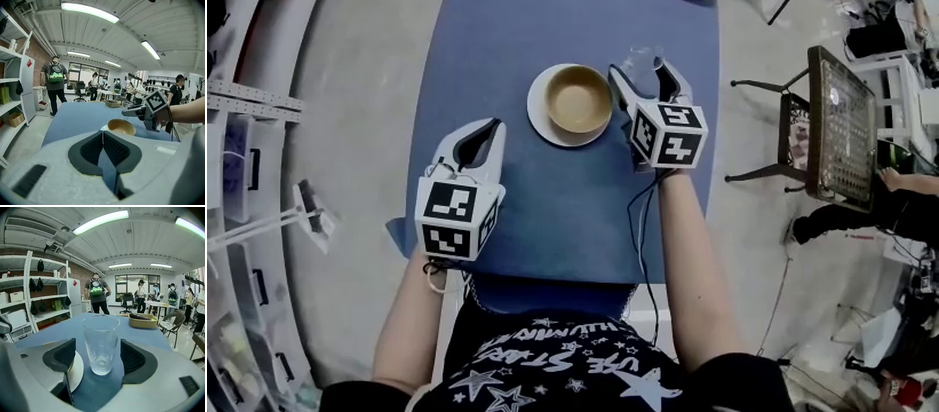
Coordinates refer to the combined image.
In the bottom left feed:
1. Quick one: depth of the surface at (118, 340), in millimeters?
236 millimeters
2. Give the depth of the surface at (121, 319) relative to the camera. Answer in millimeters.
439 millimeters
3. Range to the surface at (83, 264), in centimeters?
233 centimeters
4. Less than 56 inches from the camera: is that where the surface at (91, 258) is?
No
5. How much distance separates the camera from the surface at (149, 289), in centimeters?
388 centimeters
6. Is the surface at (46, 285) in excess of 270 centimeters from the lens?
No
